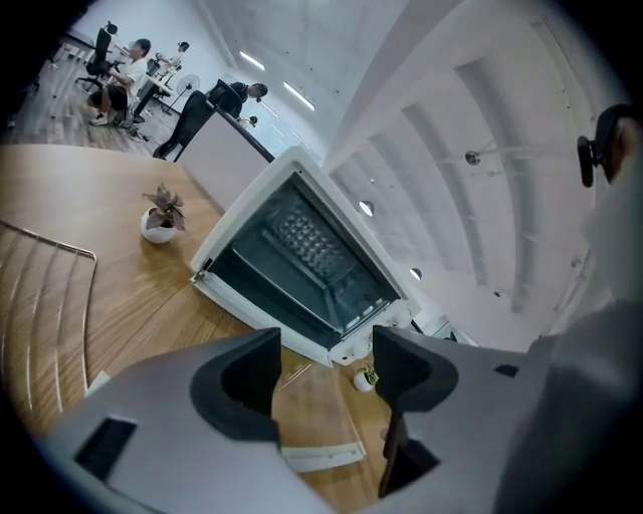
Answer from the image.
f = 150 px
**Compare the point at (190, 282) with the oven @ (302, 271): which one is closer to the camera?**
the point at (190, 282)

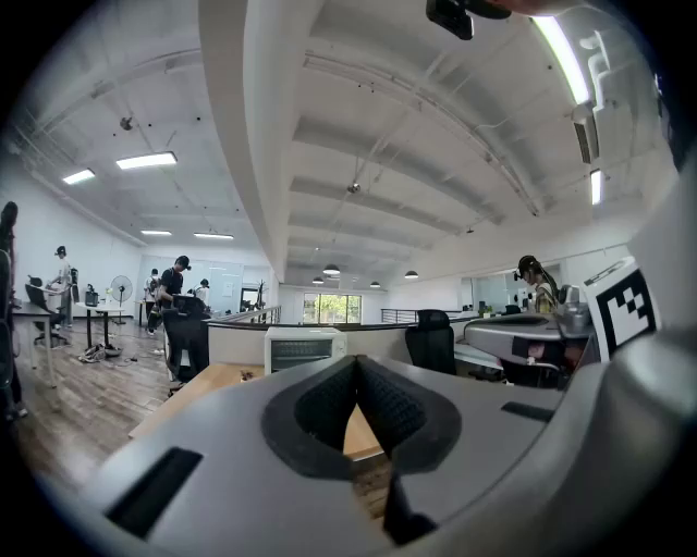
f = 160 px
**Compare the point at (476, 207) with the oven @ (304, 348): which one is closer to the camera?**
the oven @ (304, 348)

